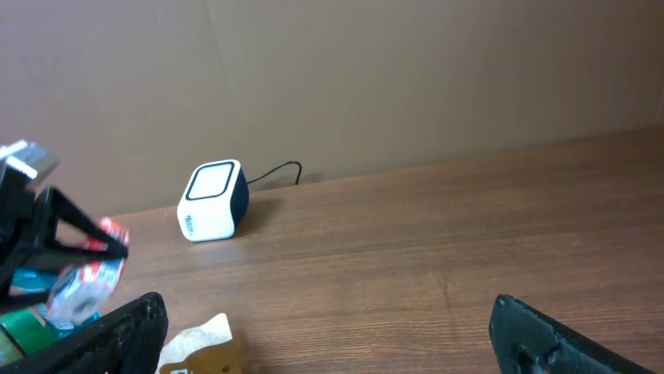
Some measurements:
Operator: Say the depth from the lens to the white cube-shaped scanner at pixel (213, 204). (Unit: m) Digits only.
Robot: 0.503
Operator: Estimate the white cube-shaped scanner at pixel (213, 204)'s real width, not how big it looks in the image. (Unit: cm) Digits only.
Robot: 10.7
